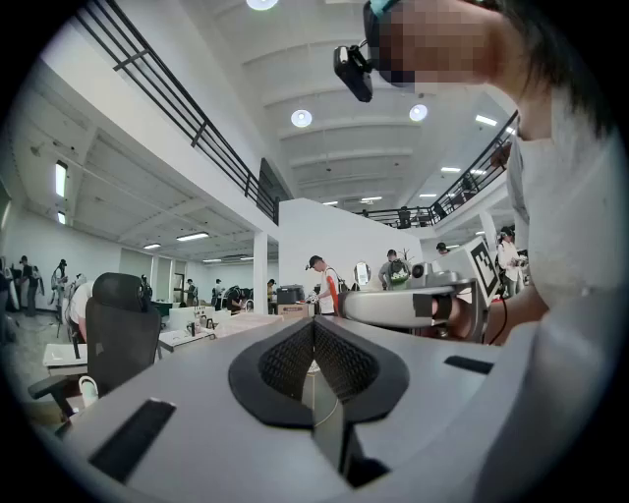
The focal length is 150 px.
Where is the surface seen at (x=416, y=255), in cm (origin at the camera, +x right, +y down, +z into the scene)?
(281.9, 21.2, 356.6)

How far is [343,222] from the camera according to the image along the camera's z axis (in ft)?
13.68

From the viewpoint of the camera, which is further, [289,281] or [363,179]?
[363,179]

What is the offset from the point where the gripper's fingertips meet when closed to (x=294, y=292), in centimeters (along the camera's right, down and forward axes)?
(-42.6, 94.6, 314.7)

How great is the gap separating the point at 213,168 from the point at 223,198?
1.675 ft

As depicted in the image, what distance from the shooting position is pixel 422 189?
663.5 centimetres

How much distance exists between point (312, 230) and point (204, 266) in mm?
5646

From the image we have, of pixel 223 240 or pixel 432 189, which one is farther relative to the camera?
pixel 432 189

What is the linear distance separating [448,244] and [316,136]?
7208mm

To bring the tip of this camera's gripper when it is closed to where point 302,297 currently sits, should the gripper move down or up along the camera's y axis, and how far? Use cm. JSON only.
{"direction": "down", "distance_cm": 119.9}

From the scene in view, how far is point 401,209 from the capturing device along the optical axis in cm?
565.6

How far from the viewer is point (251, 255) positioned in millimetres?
6092

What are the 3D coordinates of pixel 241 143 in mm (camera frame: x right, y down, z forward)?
(-1788, -2615, 3047)

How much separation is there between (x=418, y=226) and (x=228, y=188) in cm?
679.2

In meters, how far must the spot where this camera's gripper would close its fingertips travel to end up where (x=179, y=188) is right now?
3.05

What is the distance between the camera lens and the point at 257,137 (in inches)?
138.10

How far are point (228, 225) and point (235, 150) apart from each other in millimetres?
1856

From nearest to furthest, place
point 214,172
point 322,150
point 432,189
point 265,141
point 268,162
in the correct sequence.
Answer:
point 214,172 → point 265,141 → point 268,162 → point 322,150 → point 432,189

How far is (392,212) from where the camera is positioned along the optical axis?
20.568 feet

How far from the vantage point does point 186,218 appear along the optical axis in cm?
265.2

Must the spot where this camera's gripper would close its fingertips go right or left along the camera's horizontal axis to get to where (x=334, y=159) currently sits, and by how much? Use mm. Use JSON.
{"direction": "right", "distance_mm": 897}

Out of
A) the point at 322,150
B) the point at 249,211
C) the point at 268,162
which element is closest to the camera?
the point at 249,211

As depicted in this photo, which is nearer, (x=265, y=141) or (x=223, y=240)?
(x=265, y=141)

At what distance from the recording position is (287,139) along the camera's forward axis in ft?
15.22

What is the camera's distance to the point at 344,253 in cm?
393.7

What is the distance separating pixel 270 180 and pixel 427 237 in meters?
6.81

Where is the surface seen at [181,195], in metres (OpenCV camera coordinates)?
(-2.366, -0.942, 2.069)
